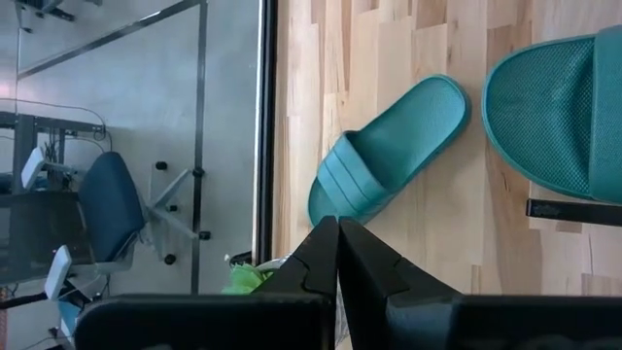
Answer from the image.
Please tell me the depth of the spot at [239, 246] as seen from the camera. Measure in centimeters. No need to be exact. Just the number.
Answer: 179
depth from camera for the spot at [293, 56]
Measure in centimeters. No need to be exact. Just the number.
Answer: 51
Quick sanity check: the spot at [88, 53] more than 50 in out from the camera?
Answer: Yes
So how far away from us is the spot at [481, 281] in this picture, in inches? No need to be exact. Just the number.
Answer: 14
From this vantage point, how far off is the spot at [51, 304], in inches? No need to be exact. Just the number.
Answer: 109
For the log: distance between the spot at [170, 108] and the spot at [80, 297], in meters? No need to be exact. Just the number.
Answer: 1.78
